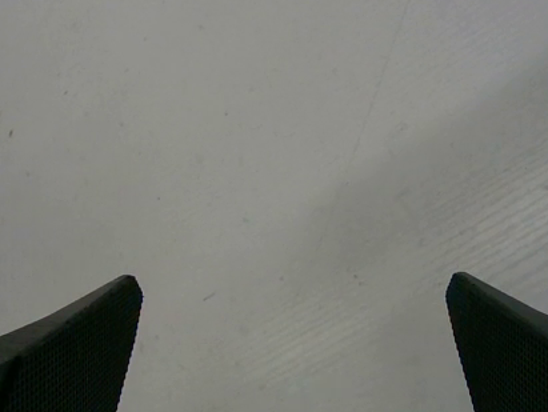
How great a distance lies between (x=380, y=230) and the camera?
0.268 meters

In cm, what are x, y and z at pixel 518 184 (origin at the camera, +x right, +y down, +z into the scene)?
(11.3, -1.0, 23.7)

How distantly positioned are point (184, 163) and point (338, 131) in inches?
4.28

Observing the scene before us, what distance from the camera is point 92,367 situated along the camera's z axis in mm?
117

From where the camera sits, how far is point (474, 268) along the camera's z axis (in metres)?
0.241

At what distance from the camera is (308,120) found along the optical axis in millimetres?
300

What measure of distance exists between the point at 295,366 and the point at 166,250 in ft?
0.381

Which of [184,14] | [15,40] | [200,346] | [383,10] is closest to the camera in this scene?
[383,10]

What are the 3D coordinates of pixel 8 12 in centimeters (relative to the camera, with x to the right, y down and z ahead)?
(-23.6, -17.3, 47.9)

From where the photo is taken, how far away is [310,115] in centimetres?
30.0

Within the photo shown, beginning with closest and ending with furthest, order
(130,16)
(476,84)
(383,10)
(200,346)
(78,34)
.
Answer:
(476,84) → (383,10) → (200,346) → (130,16) → (78,34)

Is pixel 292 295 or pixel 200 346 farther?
pixel 200 346

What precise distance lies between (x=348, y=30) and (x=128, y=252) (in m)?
0.201

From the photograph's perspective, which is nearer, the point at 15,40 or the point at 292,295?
the point at 292,295

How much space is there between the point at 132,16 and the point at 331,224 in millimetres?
229

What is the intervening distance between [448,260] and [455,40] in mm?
111

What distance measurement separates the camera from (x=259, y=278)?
301mm

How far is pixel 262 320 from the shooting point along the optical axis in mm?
296

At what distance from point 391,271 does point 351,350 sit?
0.045 meters

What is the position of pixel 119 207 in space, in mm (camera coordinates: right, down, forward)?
(-107, 1, 369)

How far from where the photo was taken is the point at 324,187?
28.8cm

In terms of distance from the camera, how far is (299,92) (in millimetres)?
306

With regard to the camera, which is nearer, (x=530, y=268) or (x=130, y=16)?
(x=530, y=268)
